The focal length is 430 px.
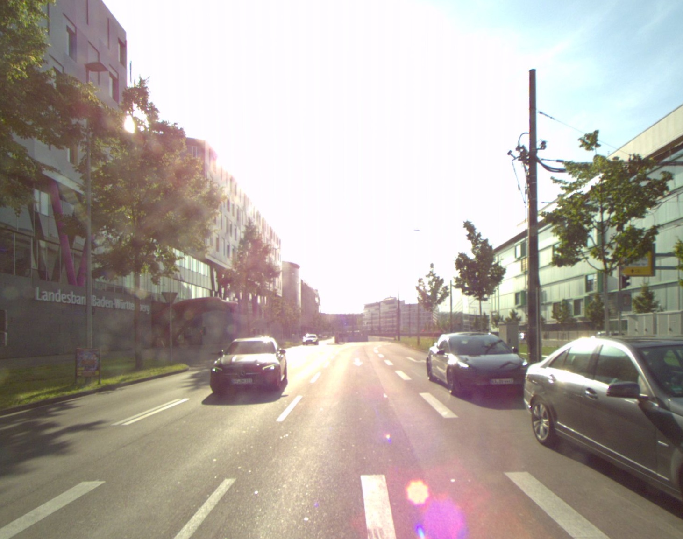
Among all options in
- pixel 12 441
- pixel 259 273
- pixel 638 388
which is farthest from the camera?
pixel 259 273

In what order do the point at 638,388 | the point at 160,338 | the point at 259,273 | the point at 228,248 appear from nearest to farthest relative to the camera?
the point at 638,388, the point at 259,273, the point at 160,338, the point at 228,248

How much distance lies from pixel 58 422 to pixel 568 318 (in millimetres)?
69920

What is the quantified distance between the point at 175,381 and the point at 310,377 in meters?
5.01

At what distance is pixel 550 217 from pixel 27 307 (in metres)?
28.9

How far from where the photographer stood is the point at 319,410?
880 centimetres

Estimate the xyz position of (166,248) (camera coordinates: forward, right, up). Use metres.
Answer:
(20.36, -8.14, 0.85)

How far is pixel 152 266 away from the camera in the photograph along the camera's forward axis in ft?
61.6

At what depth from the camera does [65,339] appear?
95.8ft

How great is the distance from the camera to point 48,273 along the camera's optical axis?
99.7 feet

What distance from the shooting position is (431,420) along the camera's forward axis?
748 centimetres

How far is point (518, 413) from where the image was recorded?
772 centimetres

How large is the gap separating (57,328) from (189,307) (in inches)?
732

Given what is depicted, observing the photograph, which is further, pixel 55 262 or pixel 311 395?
pixel 55 262

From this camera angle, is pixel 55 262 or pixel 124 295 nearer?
pixel 55 262

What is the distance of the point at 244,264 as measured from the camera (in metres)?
36.3

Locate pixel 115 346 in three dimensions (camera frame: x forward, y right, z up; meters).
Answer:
(35.10, -18.72, -6.51)

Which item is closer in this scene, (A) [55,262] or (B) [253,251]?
(A) [55,262]

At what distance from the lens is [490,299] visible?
19.6 metres

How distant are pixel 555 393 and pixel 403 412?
12.7 feet

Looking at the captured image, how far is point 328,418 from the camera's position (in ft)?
26.2

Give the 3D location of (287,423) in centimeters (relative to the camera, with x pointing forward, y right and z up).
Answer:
(762, -100, -287)

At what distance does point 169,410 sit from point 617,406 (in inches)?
349
